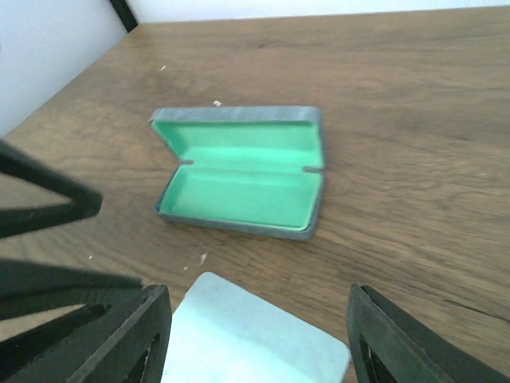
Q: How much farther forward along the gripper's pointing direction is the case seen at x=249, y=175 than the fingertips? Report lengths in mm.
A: 223 millimetres or so.
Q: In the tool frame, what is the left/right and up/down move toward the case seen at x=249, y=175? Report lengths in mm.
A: To center the case seen at x=249, y=175 on the tool axis, the gripper moves 9 millimetres to the left and 49 millimetres down.
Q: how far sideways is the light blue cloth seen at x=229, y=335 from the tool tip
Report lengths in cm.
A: 2 centimetres to the left to line up with the light blue cloth seen at x=229, y=335.
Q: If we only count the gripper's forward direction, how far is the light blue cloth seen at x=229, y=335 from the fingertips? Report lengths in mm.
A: 93 millimetres or so.
